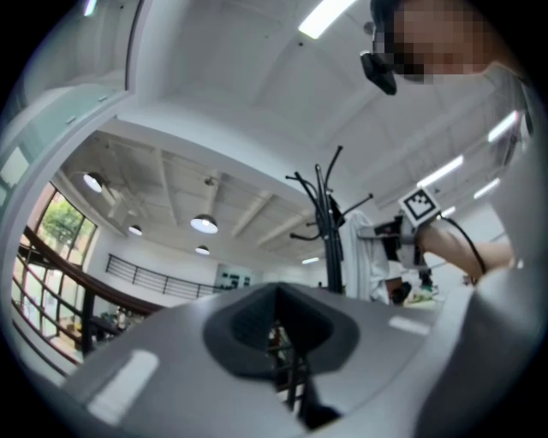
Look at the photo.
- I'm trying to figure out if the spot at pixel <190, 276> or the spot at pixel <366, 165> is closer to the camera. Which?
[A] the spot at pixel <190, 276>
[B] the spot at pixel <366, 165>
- B
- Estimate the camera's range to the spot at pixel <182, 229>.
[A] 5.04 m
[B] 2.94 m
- A
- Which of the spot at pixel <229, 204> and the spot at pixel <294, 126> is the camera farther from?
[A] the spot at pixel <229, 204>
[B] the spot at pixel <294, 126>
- A
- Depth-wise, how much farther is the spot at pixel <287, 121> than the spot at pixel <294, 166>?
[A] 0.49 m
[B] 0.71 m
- A
